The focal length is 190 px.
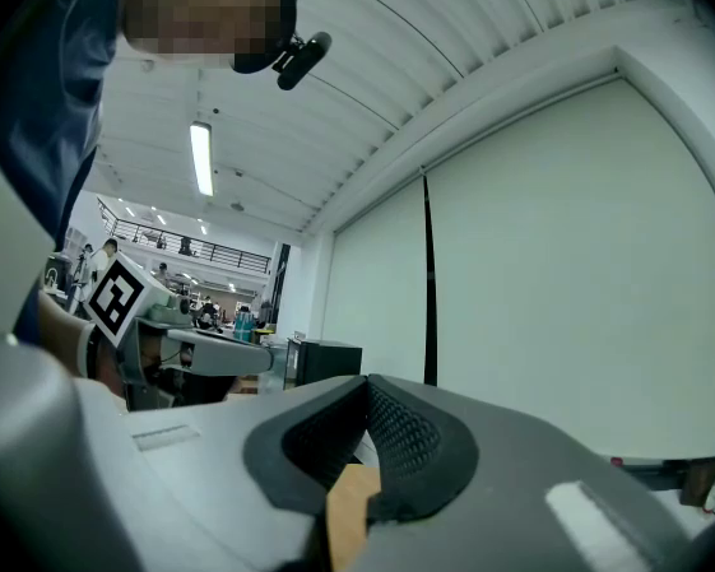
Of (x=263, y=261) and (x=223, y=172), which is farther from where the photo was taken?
(x=263, y=261)

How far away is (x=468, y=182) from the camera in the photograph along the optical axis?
113.0cm

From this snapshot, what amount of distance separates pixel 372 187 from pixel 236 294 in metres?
6.854

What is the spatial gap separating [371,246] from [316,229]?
5.228 ft

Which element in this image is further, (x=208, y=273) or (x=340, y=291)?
(x=208, y=273)

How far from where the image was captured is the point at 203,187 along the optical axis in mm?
1899

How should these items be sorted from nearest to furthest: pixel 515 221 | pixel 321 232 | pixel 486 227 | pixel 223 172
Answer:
pixel 515 221 → pixel 486 227 → pixel 223 172 → pixel 321 232

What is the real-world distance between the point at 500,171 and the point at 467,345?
112.8 cm

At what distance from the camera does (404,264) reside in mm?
1561

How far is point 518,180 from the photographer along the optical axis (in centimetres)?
82.0

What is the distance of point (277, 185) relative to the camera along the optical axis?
2.404 m

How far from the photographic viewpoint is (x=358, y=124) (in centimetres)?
143.0

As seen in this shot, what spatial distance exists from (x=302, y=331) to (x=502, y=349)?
2.629 meters

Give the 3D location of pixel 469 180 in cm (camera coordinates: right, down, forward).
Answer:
(78.8, -75.0, 112.0)

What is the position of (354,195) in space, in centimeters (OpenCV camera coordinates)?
(-3.7, -105.6, 210.5)

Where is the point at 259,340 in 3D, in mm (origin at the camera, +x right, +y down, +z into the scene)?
(-2496, 1396, 4532)

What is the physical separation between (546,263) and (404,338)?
3.438ft

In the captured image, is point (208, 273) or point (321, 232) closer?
point (321, 232)

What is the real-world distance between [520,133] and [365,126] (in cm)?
128.8

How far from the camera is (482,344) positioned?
939 mm

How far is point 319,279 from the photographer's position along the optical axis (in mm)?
2839

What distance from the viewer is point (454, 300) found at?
3.756 ft

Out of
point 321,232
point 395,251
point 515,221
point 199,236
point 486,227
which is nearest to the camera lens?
point 515,221
